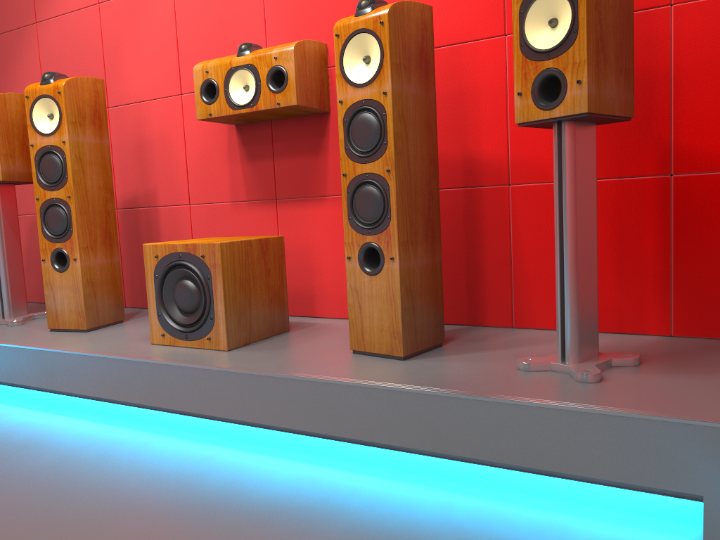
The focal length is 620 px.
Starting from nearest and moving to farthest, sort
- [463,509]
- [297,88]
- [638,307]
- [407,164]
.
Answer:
[463,509]
[407,164]
[638,307]
[297,88]

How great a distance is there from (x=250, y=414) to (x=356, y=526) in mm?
542

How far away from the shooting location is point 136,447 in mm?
1916

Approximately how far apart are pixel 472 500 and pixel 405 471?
23 centimetres

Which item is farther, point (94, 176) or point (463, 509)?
point (94, 176)

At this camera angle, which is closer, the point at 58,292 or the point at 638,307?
the point at 638,307

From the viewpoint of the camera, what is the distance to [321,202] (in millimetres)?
2531

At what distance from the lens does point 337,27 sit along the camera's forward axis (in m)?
1.83

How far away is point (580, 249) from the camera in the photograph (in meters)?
1.59

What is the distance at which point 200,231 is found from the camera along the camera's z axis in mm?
2874

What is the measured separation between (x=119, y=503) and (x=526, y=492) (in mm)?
997

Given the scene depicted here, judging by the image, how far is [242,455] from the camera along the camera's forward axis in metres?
1.81

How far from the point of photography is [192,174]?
2.86 metres

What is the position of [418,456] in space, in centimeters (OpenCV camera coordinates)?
(16, 52, 174)

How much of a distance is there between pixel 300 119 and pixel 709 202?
59.4 inches

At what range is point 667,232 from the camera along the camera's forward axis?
1921mm

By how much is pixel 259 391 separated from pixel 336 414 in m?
0.26

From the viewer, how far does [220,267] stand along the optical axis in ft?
6.64

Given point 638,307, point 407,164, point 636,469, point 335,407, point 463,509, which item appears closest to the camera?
point 636,469

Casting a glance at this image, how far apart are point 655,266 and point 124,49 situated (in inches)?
99.3

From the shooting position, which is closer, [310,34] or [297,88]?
[297,88]

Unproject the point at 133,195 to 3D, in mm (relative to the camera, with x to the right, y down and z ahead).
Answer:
(-1116, -365, 3068)

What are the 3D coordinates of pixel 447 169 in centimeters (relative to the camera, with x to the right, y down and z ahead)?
(32, -36, 225)
